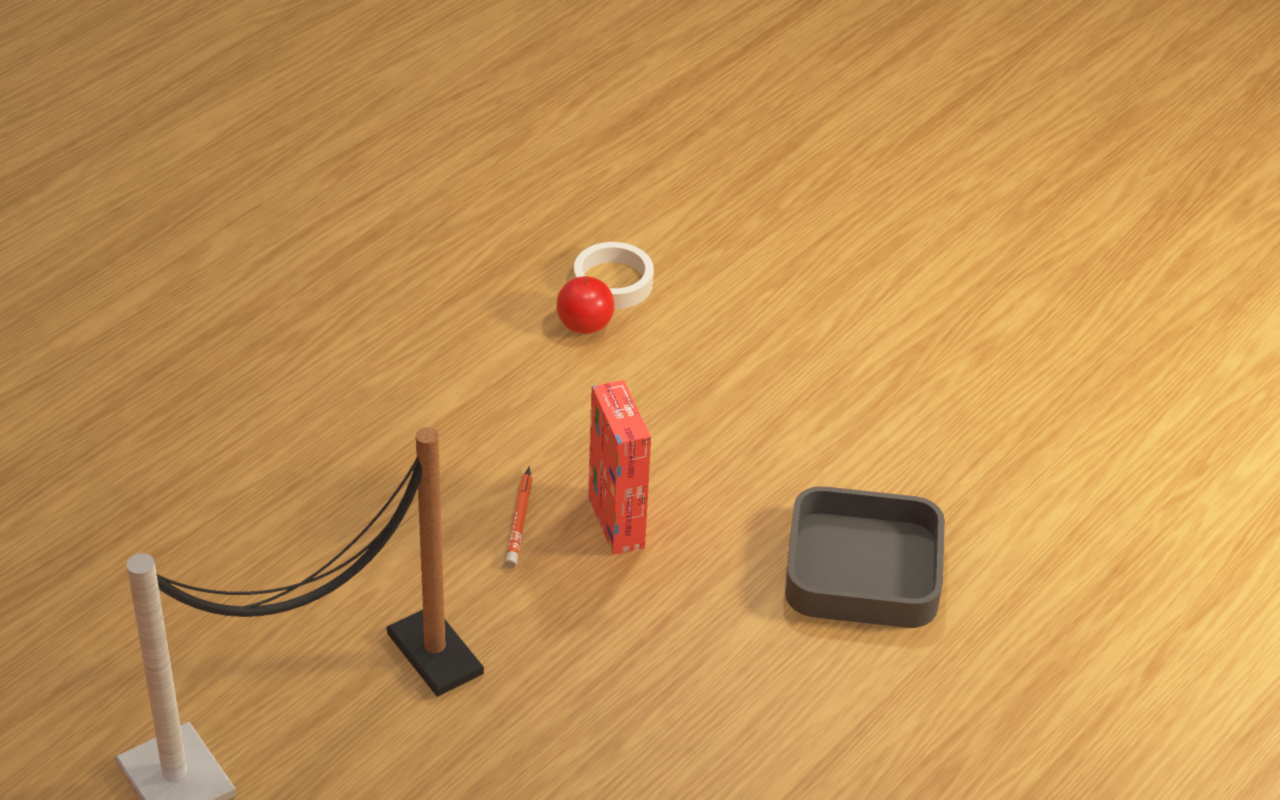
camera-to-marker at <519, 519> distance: 2.5 m.
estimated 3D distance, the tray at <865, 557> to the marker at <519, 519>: 0.4 m.
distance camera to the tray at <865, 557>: 2.5 m.
